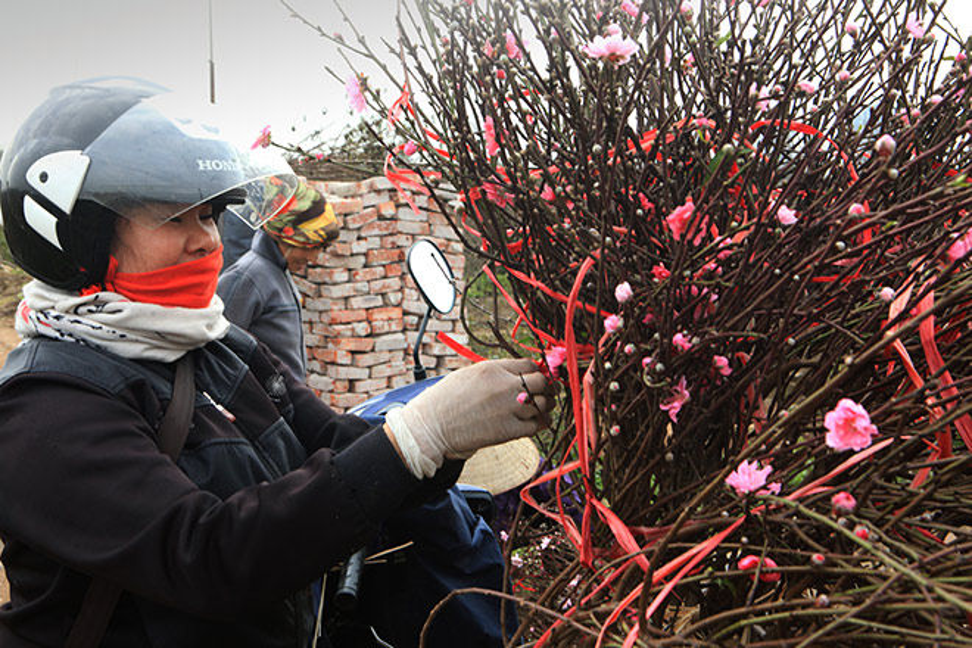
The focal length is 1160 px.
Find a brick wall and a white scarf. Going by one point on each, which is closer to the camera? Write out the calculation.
Brick wall: pixel (373, 296), depth ≈ 456.4 cm
White scarf: pixel (118, 323), depth ≈ 130.8 cm
Depths: 130.8 < 456.4
Closer: white scarf
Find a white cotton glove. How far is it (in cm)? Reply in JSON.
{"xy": [472, 413], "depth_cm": 127.7}
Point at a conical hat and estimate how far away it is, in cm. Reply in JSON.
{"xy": [501, 466], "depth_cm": 196.9}
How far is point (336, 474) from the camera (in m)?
1.229
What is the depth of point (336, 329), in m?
4.544
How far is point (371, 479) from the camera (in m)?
1.241
